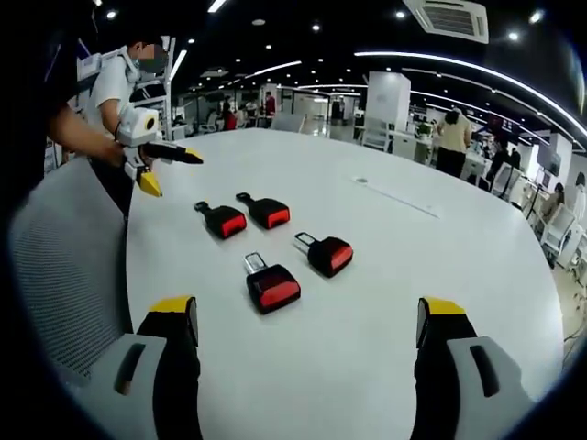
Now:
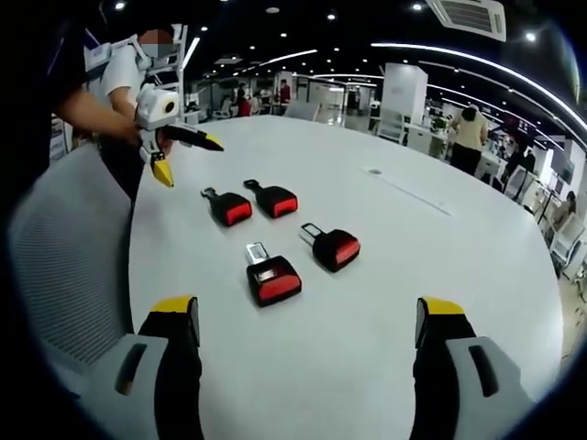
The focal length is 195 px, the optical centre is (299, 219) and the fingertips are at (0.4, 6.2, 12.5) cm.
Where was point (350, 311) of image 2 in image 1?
[348, 313]
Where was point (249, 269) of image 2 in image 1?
[249, 279]
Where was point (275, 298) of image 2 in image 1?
[275, 305]
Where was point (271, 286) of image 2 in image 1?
[271, 293]
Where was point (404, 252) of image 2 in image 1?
[396, 256]
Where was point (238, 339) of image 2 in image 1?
[241, 346]
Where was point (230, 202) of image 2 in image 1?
[225, 215]
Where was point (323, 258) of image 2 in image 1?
[318, 265]
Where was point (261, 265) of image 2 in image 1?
[260, 274]
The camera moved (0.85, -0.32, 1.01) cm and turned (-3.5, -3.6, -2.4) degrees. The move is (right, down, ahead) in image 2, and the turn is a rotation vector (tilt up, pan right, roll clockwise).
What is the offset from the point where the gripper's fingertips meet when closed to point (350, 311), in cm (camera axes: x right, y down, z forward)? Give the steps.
In image 1: (348, 313)
Lens distortion: too large to triangulate
Depth by eye: about 19.1 cm
Right of the camera: about 5.6 cm
Down from the camera: about 10.0 cm
From the fingertips = (right, down, depth) - fingertips = (5.6, 10.0, 19.1) - (0.4, 6.2, 12.5) = (5.2, 3.8, 6.6) cm
Between the fingers? no
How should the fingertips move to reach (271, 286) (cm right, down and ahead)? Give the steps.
In image 1: (271, 293)
Lens distortion: small
Without the rotation = (271, 293) rotated by (3.5, 3.6, 2.4) degrees = (281, 278)
Disparity in x = 281 - 271 = 10 px
Pixels from centre = 281 - 299 = -18 px
Depth = (focal length * move right - pixels from centre * move ahead) / disparity = (195 * 0.85 - (-18) * 1.01) / 10 = (165.75 - (-18.18)) / 10 = 183.93 / 10 = 18.4 cm
Right of the camera: about -2.8 cm
Down from the camera: about 6.6 cm
From the fingertips = (right, down, depth) - fingertips = (-2.8, 6.6, 18.4) - (0.4, 6.2, 12.5) = (-3.2, 0.4, 5.9) cm
Between the fingers? no
